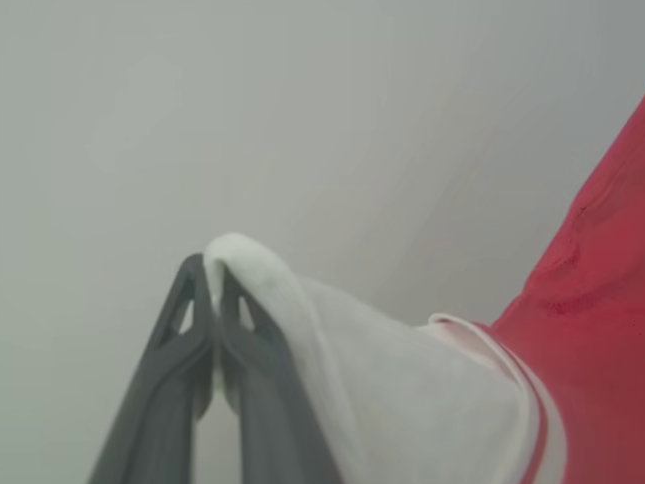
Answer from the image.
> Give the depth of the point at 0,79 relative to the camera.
Relative to the camera, the point at 0,79 sits at a depth of 342mm.
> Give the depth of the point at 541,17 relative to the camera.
Relative to the camera, the point at 541,17 sits at a depth of 528mm.
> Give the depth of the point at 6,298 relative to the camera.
Relative to the camera, the point at 6,298 sits at a depth of 363mm.
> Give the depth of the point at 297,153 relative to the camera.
Relative to the camera, the point at 297,153 sits at a depth of 439mm.
